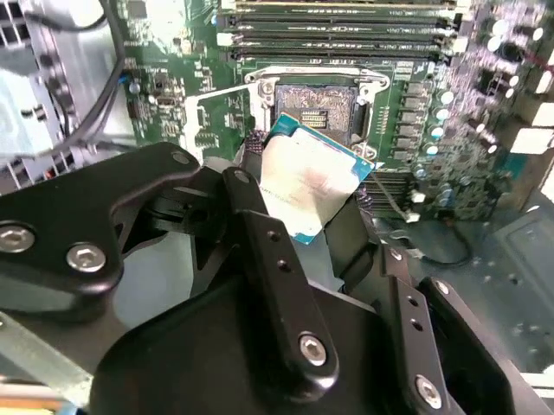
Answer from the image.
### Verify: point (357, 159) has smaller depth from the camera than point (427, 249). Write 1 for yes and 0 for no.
1

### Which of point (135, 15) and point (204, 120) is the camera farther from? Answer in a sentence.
The farther one is point (204, 120).

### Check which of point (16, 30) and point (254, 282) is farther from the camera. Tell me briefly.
point (16, 30)

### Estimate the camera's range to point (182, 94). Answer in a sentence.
It's 25.7cm away.

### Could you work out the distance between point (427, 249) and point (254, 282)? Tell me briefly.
Best guess: 24.1cm.

